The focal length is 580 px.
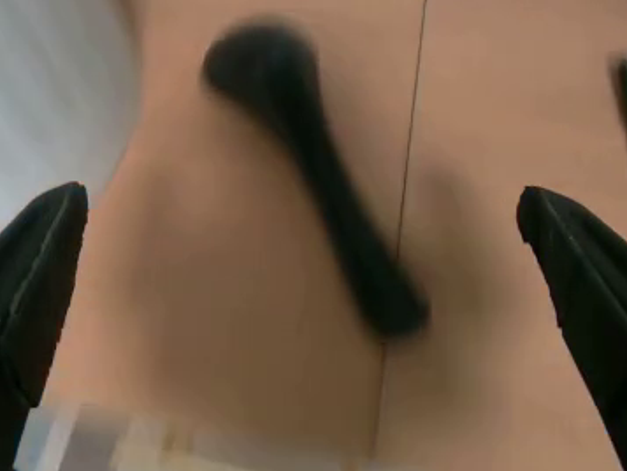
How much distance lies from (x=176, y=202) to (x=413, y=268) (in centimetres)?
9.5

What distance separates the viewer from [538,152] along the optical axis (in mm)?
244

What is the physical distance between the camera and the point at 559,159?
242 mm

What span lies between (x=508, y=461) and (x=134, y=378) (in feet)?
0.406

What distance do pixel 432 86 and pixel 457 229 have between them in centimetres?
7.5

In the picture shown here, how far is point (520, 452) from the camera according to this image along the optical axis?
7.33 inches

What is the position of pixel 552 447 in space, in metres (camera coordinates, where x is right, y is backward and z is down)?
(0.074, -0.187, 0.066)

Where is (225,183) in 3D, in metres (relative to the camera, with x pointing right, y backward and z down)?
(-0.036, -0.229, -0.021)

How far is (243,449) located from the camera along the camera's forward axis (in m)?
0.185

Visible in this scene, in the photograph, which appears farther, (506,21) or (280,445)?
(506,21)

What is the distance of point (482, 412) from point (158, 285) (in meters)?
0.119

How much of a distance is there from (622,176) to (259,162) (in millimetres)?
146

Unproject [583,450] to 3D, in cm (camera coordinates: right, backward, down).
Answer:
(8.3, -18.7, 6.7)

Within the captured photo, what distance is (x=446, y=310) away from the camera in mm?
207

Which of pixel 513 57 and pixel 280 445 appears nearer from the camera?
pixel 280 445

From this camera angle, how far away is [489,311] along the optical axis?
208 millimetres

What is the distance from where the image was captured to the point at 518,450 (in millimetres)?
186

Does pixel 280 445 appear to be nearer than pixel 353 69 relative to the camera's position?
Yes

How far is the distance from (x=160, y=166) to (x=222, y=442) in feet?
0.368

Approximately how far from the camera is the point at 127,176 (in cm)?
23.0

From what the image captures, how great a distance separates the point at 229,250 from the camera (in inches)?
8.50
